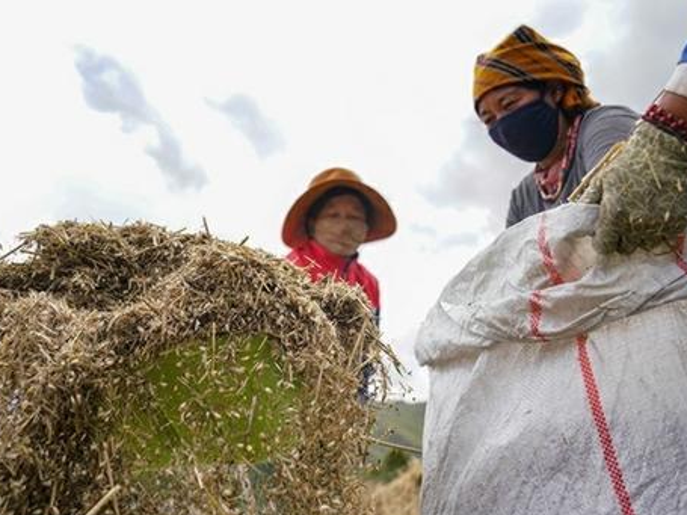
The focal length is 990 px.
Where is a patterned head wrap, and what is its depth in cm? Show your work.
Location: (532, 68)
Edges: (479, 56), (583, 79)
Size in pixels = sqrt((583 - 479)^2 + (79 - 56)^2) = 107 px
Real size ≈ 21.0 cm
Distance from the camera = focal length * real size / size in pixels = 990 * 21.0 / 107 = 194.3 cm
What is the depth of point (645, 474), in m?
1.45
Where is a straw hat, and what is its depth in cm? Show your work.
Location: (320, 188)
Edges: (289, 210), (387, 203)
Size in pixels = sqrt((387 - 289)^2 + (210 - 203)^2) = 98 px
Real size ≈ 30.2 cm
Distance from the camera = focal length * real size / size in pixels = 990 * 30.2 / 98 = 305.1 cm
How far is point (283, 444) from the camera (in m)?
1.49
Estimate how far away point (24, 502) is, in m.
1.32
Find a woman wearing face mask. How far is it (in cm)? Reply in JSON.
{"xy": [577, 144], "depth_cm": 188.0}
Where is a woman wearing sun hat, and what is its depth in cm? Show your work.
Location: (337, 228)
Edges: (329, 168), (375, 313)
Size in pixels = sqrt((375 - 329)^2 + (313 - 168)^2) = 152 px
Real size ≈ 46.0 cm
Distance from the camera = focal length * real size / size in pixels = 990 * 46.0 / 152 = 299.6 cm
